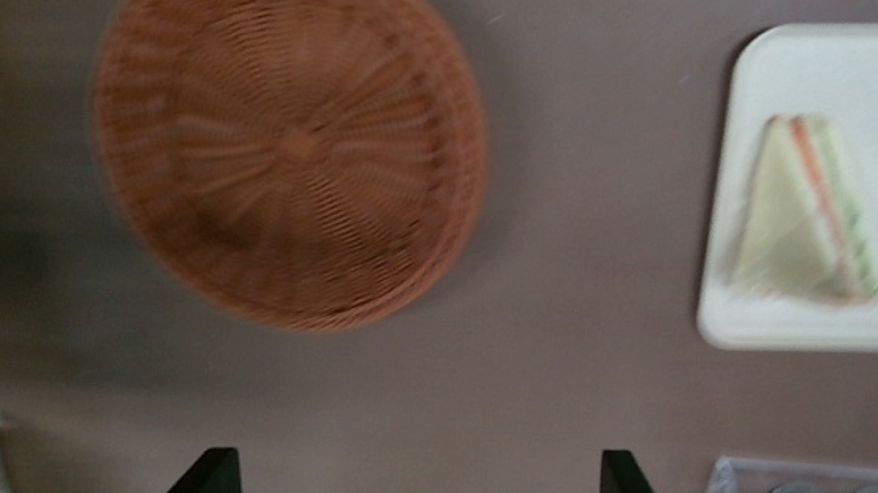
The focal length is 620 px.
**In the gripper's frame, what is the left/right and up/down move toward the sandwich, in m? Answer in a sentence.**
The alignment correction needed for the sandwich in the gripper's own frame is 0.280 m right and 0.035 m up.

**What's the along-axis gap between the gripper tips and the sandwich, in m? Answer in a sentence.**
Measured along the approach axis, the fingertips are short of the sandwich by 0.340 m.

